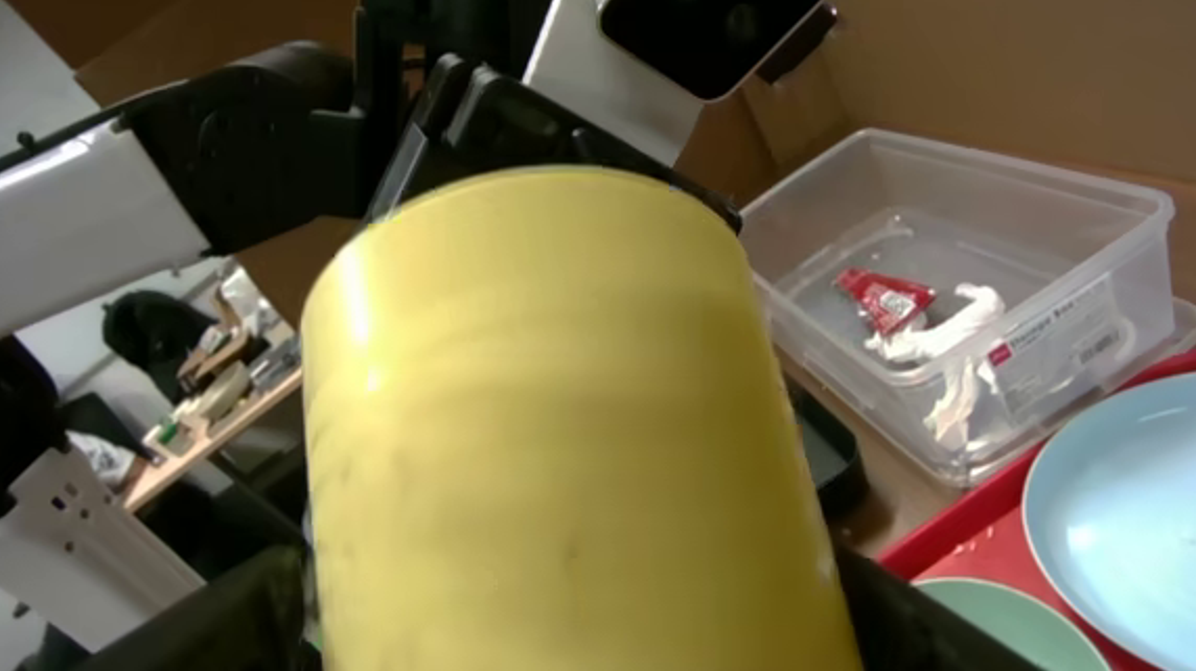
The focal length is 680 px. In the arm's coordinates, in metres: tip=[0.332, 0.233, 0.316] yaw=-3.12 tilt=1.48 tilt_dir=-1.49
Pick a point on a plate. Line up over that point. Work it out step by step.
Plate: pixel (1134, 477)
Where the gripper would land: (560, 579)
Gap right in the image ~ 0.168 m
Gap up in the image ~ 0.213 m
Image right, in the arm's axes = (cos(yaw), sin(yaw)) = (cos(-3.12), sin(-3.12)) = (-1.000, -0.022)
Image up, in the arm's axes = (-sin(yaw), cos(yaw)) = (0.022, -1.000)
Move = gap right * image right + gap up * image up = 0.168 * (-1.000, -0.022) + 0.213 * (0.022, -1.000) = (-0.163, -0.217) m
Target = tip + move = (0.332, 0.233) + (-0.163, -0.217) = (0.169, 0.016) m
Distance to move = sqrt((-0.163)**2 + (-0.217)**2) = 0.271 m
Lined up before the move (within 0.02 m)? 0.271 >= 0.02, so no
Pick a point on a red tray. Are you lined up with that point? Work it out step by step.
Red tray: pixel (971, 544)
Where the gripper would land: (560, 579)
Gap right in the image ~ 0.079 m
Gap up in the image ~ 0.213 m
Image right, in the arm's axes = (cos(yaw), sin(yaw)) = (cos(-3.12), sin(-3.12)) = (-1.000, -0.022)
Image up, in the arm's axes = (-sin(yaw), cos(yaw)) = (0.022, -1.000)
Move = gap right * image right + gap up * image up = 0.079 * (-1.000, -0.022) + 0.213 * (0.022, -1.000) = (-0.074, -0.215) m
Target = tip + move = (0.332, 0.233) + (-0.074, -0.215) = (0.258, 0.018) m
Distance to move = sqrt((-0.074)**2 + (-0.215)**2) = 0.227 m
Lined up (within 0.02 m)? 0.227 >= 0.02, so no
